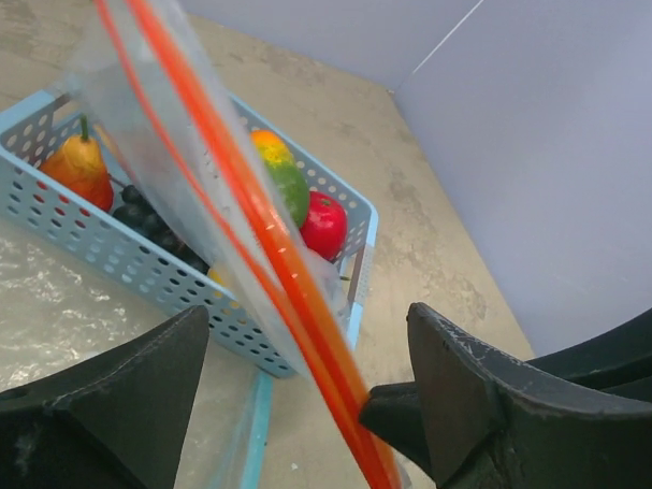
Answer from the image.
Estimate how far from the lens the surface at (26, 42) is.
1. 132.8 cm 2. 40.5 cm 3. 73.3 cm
2
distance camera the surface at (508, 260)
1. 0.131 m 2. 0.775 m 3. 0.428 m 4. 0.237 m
2
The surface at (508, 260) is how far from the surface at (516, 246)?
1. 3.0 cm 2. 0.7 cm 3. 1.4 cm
1
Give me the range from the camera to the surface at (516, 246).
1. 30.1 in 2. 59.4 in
1
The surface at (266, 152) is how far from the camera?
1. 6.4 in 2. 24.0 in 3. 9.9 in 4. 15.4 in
4
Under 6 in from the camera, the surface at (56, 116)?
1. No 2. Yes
1
